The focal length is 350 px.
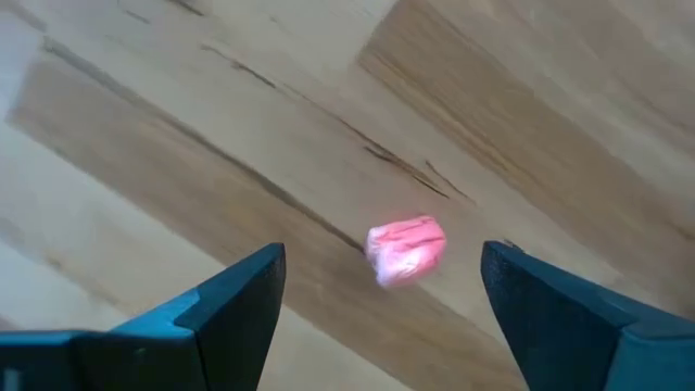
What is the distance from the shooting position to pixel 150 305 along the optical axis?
15.8 centimetres

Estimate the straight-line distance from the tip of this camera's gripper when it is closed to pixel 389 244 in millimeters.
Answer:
15

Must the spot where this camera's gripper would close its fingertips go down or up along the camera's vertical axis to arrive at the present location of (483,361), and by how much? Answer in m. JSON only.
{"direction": "down", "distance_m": 0.054}

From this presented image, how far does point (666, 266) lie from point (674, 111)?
0.062 metres

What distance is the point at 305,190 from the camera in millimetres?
141

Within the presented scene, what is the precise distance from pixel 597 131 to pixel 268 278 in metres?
0.129

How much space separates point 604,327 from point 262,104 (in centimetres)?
12.2

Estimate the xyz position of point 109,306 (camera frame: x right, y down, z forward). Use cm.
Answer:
(-11.1, 5.0, 15.9)

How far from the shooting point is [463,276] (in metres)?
0.146

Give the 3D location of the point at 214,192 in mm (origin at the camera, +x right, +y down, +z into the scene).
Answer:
(-56, -2, 143)

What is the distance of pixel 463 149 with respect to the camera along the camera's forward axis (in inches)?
5.29

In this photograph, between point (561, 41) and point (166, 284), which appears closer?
point (561, 41)

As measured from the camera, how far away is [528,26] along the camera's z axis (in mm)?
123

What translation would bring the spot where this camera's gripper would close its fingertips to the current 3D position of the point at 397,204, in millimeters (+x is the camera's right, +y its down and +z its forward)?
(8, -16, 31)

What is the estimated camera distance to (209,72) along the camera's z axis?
0.435 ft

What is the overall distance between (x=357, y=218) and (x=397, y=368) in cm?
7.3

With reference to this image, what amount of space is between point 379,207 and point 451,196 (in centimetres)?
2.9

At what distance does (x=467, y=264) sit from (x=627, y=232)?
0.064m

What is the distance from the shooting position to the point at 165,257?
0.151m

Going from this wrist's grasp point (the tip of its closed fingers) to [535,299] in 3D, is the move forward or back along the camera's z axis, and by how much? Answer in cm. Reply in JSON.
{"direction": "back", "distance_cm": 3.0}

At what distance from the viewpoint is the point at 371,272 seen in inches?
5.81

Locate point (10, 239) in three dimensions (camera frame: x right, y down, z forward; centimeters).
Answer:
(-15.1, 1.9, 15.4)

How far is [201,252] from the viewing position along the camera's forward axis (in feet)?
0.492
